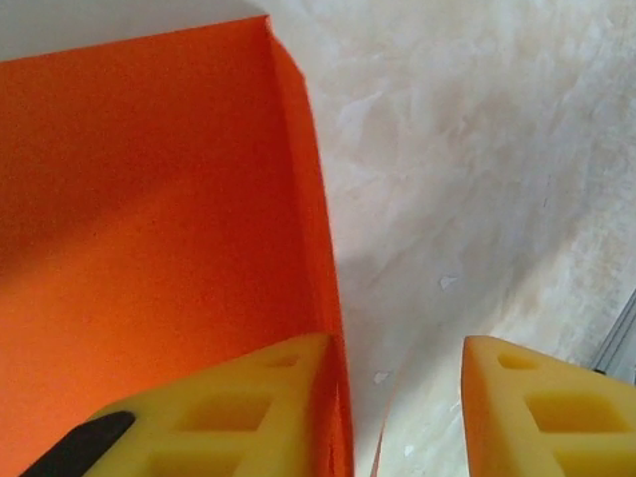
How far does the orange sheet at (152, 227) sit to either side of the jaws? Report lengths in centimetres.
Just about 5.5cm to the left.

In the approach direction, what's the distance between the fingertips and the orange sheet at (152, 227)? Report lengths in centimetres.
Still 3.0cm.

